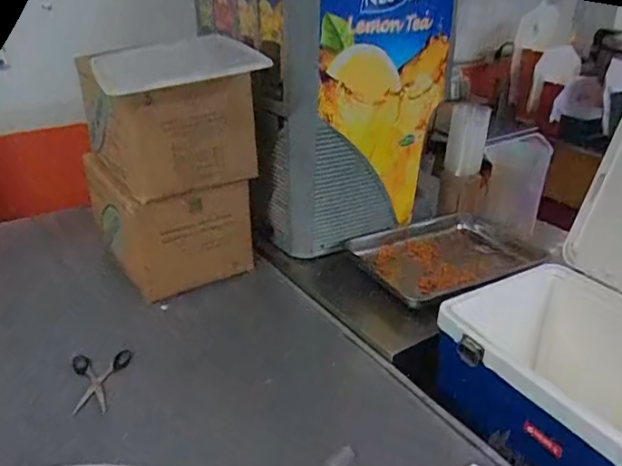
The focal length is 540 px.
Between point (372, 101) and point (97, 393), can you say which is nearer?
point (97, 393)

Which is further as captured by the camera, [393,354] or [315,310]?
[315,310]

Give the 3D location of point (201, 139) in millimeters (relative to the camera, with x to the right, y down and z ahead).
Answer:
(-202, -173, 1004)

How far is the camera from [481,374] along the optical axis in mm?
850

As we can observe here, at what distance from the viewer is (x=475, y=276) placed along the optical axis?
119.0 centimetres

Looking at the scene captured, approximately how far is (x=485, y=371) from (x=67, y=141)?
106.8 centimetres

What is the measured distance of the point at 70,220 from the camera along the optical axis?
1.46 meters

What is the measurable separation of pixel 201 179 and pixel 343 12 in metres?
0.41

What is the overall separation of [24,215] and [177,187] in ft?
2.08

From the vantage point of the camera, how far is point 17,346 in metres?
0.97

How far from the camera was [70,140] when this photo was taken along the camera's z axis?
1.30m

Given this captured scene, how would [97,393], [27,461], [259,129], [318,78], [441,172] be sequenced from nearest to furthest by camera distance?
1. [27,461]
2. [97,393]
3. [318,78]
4. [259,129]
5. [441,172]

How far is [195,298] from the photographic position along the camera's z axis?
1.07 metres

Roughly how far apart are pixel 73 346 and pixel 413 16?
2.814 ft

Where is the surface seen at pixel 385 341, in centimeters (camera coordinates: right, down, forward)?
(13.6, 19.8, 99.2)

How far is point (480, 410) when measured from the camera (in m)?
0.85

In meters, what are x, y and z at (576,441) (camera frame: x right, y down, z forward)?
(0.356, 0.279, 0.730)

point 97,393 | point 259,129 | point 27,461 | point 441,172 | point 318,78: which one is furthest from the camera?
point 441,172

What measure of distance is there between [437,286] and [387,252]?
132 mm

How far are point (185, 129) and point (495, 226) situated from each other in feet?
2.57

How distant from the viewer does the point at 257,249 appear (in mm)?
1216

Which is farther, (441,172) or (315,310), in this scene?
(441,172)

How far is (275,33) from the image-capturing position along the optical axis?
3.287ft
